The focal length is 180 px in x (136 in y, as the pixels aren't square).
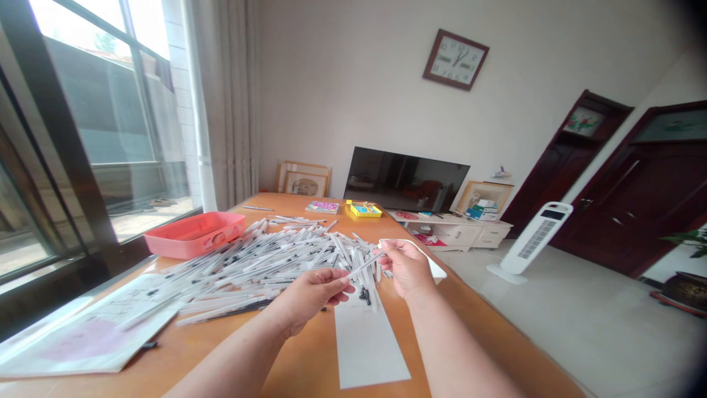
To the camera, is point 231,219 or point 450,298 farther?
point 231,219

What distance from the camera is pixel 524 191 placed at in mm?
2812

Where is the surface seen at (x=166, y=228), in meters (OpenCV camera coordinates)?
(-0.538, 0.093, 0.503)

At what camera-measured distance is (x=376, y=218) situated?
95.0cm

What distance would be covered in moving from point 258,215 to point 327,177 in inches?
44.76

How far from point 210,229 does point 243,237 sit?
14.1 centimetres

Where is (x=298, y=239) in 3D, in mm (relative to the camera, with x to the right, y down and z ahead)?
(-192, 156, 593)

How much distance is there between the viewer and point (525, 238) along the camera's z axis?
1752 mm

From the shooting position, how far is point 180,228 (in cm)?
52.8

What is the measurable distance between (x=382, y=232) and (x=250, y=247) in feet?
1.624

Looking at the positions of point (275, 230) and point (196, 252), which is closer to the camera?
point (196, 252)

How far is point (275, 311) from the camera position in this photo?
226 mm

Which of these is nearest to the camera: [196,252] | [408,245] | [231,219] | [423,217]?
[408,245]

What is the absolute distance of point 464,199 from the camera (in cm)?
242.1

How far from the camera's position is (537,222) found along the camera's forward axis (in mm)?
1642

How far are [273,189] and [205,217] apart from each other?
138.3cm

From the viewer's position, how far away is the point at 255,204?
3.015ft

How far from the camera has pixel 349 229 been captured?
2.471 ft

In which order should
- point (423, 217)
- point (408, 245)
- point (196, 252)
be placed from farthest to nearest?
1. point (423, 217)
2. point (196, 252)
3. point (408, 245)

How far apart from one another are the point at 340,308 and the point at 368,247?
241 mm

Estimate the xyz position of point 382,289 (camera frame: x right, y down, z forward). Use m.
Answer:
(0.065, 0.271, 0.421)

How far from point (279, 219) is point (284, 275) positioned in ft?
1.355
